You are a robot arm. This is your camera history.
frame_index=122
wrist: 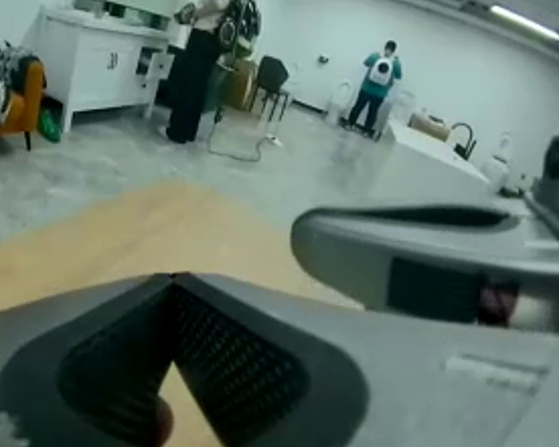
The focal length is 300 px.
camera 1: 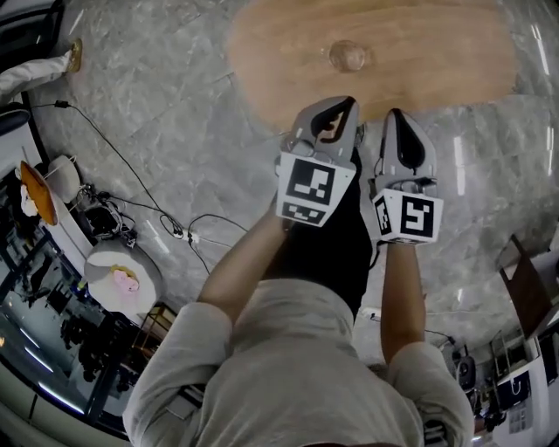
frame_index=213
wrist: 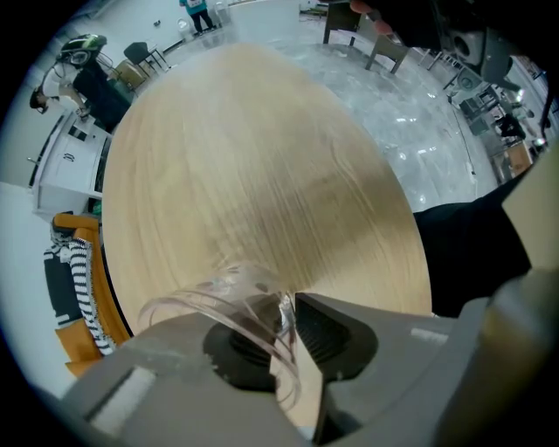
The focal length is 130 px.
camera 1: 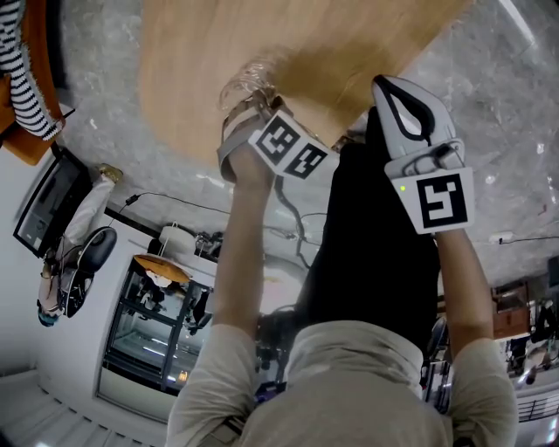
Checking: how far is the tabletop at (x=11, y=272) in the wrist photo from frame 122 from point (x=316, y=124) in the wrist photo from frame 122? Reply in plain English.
Around 4.83 m.
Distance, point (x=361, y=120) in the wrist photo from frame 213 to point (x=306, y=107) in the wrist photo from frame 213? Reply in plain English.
Roughly 0.80 m in a straight line.
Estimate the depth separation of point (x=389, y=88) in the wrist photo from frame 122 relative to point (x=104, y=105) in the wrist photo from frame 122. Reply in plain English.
Looks like 2.88 m.
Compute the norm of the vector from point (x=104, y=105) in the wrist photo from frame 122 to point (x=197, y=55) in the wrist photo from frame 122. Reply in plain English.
About 0.78 m.
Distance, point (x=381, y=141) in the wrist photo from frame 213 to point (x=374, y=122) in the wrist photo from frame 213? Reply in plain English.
They're about 0.15 m apart.
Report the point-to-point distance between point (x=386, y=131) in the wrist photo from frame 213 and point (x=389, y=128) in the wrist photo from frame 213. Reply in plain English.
Close to 0.05 m.
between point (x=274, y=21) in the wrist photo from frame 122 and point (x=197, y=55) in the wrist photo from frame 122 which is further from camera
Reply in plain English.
Point (x=274, y=21) in the wrist photo from frame 122 lies farther out.
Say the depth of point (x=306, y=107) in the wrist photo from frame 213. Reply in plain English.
0.14 m or so.
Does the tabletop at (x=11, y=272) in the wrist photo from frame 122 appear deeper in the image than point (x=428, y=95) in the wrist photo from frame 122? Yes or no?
no
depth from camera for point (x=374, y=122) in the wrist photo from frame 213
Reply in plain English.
0.60 m from the camera.
